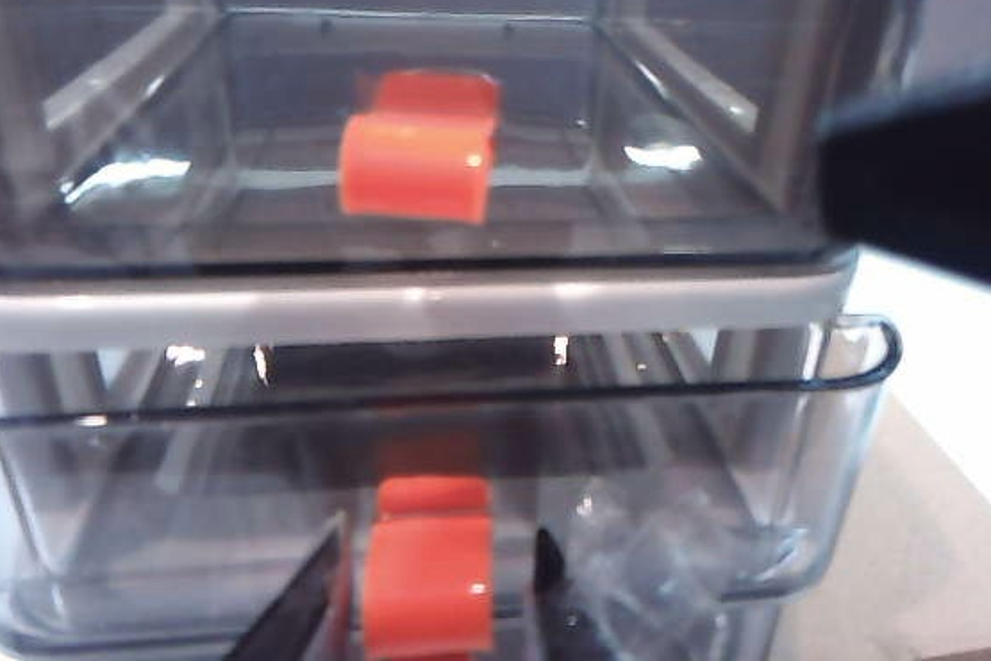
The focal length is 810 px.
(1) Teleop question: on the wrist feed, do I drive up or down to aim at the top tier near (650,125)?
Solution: up
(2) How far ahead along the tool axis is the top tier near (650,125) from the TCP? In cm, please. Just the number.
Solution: 3.5
